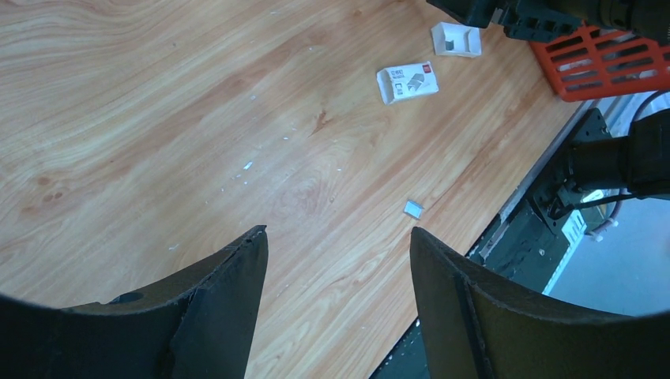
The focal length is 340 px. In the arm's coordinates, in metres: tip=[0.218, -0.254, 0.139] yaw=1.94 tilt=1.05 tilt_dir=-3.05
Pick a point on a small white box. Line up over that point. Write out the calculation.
Small white box: at (408, 82)
Where the gripper would land: (265, 228)
Error right in the picture ≈ 0.122 m
Error up in the picture ≈ 0.135 m
Picture right, in the arm's axes = (cos(yaw), sin(yaw)) = (cos(1.94), sin(1.94)) = (-0.361, 0.933)
Picture up, in the arm's axes = (-sin(yaw), cos(yaw)) = (-0.933, -0.361)
Move = error right × picture right + error up × picture up = 0.122 × (-0.361, 0.933) + 0.135 × (-0.933, -0.361) = (-0.170, 0.065) m
New position = tip + move = (0.218, -0.254) + (-0.170, 0.065) = (0.048, -0.189) m
Distance to move = √((-0.170)² + 0.065²) = 0.182 m
Lined up before moving (within 0.02 m)? 0.182 ≥ 0.02, so no
